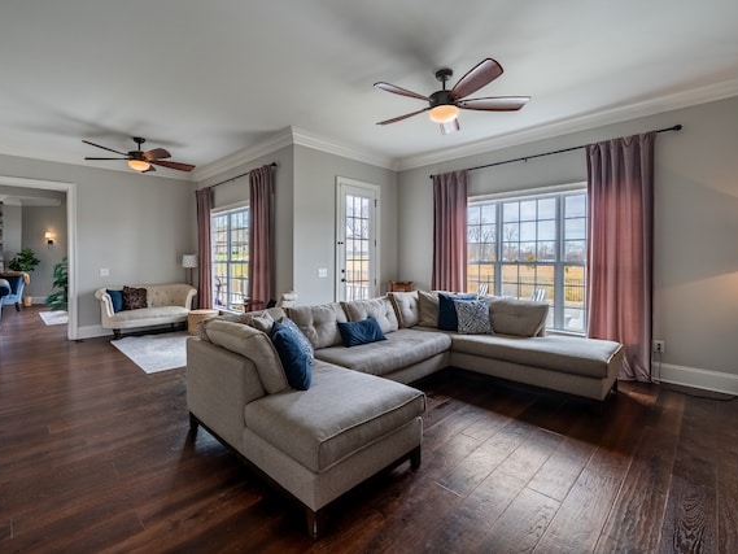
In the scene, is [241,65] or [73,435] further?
[241,65]

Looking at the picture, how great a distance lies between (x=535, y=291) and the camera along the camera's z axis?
194 inches

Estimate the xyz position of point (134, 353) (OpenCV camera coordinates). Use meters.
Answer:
(-3.23, 1.05, 5.01)

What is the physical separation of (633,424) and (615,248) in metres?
1.99

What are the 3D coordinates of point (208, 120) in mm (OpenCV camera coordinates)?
(-1969, -1920, 4476)

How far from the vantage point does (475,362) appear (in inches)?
153

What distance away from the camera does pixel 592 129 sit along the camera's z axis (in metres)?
4.39

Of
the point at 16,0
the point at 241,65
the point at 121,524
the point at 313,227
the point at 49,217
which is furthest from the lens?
the point at 49,217

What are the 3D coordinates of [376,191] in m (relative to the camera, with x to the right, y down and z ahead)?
(0.12, -1.40, 6.04)

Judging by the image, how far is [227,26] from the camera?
2.65m

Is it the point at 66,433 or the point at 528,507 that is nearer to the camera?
the point at 528,507

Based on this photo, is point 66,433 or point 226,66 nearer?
point 66,433

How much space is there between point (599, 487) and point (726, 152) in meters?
3.53

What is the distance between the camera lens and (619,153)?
4126mm

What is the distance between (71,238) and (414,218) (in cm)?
561

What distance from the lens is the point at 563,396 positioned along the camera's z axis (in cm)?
333

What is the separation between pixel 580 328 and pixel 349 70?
12.8ft

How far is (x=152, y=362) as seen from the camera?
457 centimetres

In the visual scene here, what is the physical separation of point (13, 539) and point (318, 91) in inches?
152

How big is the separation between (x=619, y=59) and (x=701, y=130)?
1.40 metres

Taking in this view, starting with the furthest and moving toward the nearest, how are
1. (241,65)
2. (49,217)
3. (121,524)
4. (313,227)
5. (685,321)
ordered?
1. (49,217)
2. (313,227)
3. (685,321)
4. (241,65)
5. (121,524)

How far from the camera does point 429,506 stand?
1.98 metres

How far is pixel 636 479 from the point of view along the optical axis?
2256mm
